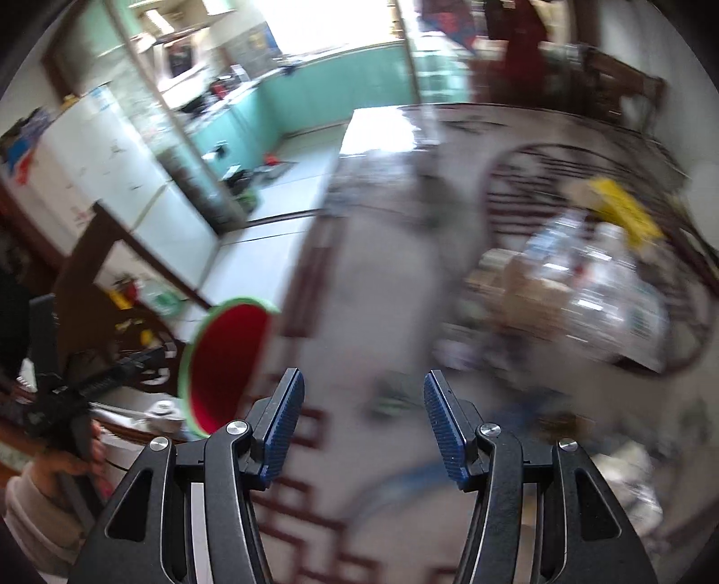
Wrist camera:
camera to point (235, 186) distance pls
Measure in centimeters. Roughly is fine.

About 162 centimeters from the camera.

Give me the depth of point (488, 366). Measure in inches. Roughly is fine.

9 inches.

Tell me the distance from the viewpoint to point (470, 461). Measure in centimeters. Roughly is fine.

Point (470, 461) sits about 7 centimeters away.

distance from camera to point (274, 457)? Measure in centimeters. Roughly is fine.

Roughly 7 centimeters from the viewpoint.

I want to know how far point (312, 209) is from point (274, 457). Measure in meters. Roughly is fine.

1.68 meters or so.

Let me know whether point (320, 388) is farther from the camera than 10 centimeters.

Yes

